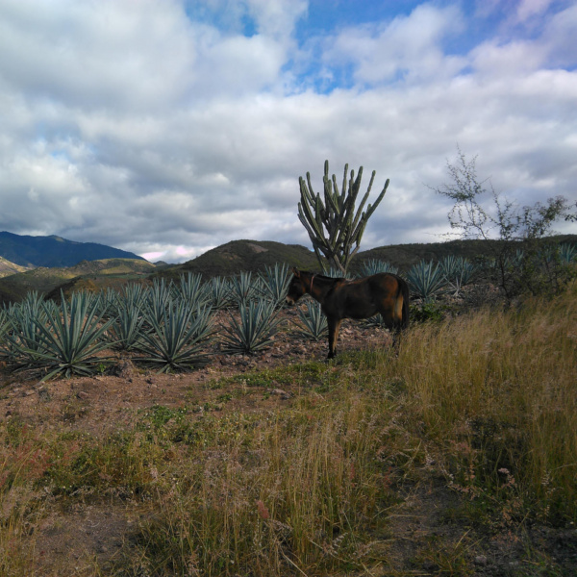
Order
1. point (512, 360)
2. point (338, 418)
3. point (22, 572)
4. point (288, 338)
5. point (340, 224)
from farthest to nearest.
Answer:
point (340, 224), point (288, 338), point (512, 360), point (338, 418), point (22, 572)

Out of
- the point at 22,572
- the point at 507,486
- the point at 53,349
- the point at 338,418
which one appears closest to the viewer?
the point at 22,572

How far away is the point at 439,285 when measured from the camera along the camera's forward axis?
42.2 feet

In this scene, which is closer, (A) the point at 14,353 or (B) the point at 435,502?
(B) the point at 435,502

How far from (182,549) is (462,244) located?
25956 millimetres

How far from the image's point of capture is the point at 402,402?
404cm

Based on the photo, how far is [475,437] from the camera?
3486 millimetres

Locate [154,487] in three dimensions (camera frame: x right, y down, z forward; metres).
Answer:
(-0.99, 1.47, 3.13)

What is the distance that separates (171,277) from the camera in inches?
823

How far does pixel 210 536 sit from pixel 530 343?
442 centimetres

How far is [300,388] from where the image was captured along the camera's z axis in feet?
16.4

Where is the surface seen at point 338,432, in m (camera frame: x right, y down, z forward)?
(0.43, 1.23, 3.60)

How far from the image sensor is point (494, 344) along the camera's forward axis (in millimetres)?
5434

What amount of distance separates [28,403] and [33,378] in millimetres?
1377

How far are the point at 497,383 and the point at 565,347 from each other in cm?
136

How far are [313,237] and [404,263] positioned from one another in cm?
969

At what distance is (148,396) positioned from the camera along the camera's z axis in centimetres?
555

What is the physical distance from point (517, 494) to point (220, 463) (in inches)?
82.8

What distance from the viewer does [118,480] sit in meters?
3.29

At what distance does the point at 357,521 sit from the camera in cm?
271

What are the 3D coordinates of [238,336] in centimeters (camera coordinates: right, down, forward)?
(-94, 90, 802)

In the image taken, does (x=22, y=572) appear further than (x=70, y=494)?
No

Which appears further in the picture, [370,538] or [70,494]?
[70,494]
